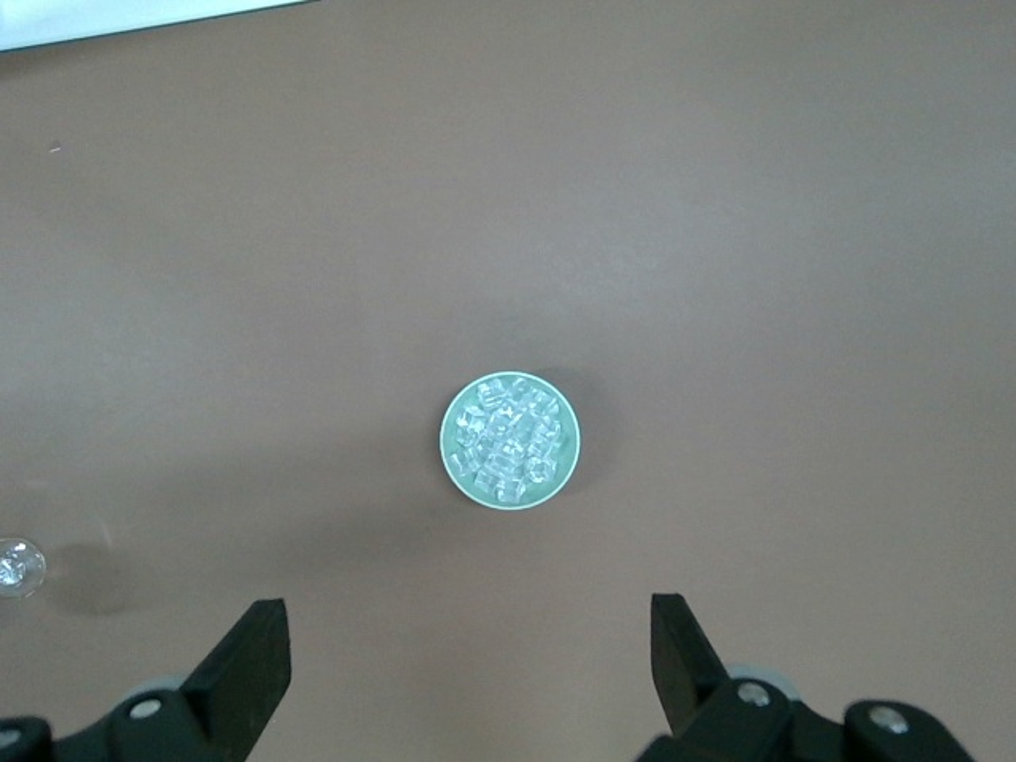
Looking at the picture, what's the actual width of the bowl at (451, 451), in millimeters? Around 134 millimeters, I'd say.
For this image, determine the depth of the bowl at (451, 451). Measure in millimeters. 596 millimeters from the camera.
